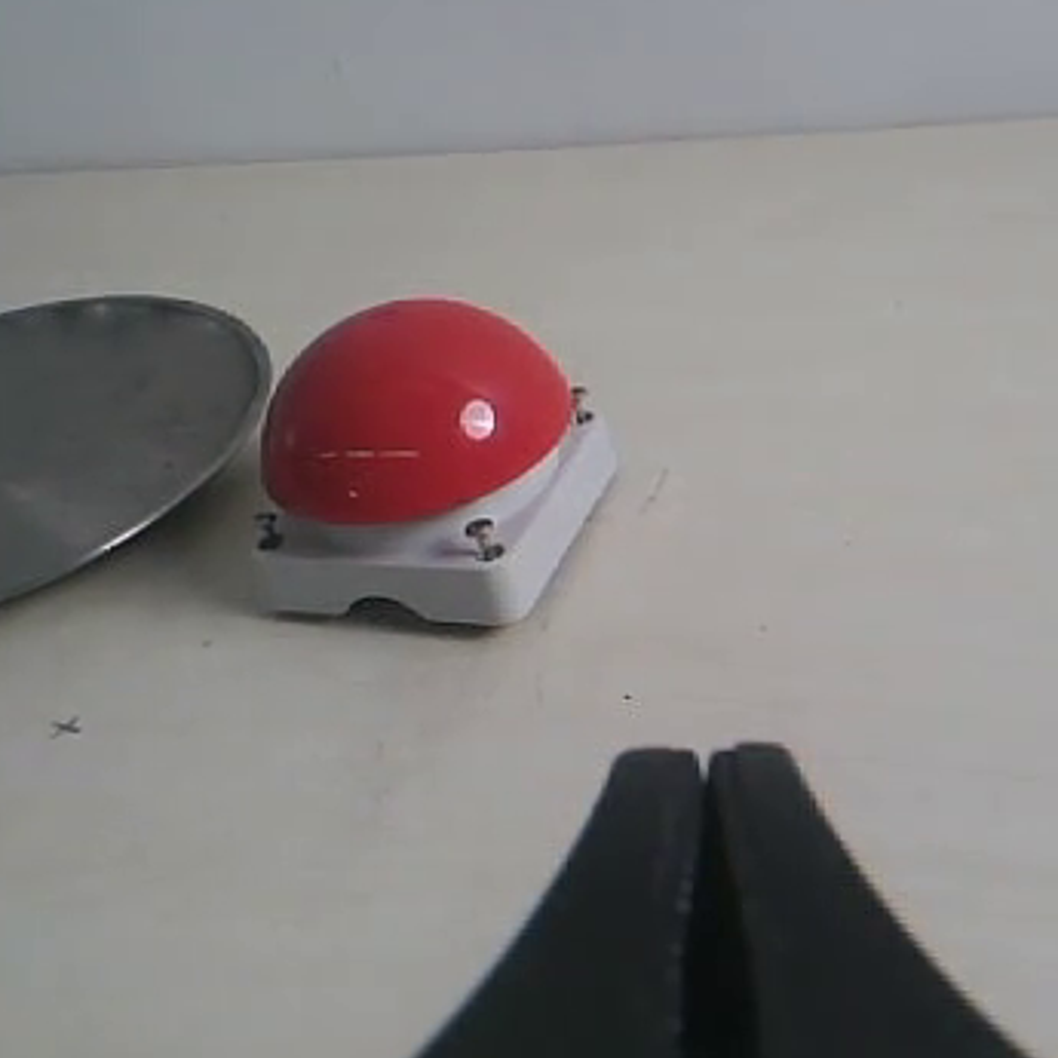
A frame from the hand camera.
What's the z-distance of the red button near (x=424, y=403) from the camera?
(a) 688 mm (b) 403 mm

(b)

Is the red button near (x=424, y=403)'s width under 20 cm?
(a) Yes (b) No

(a)

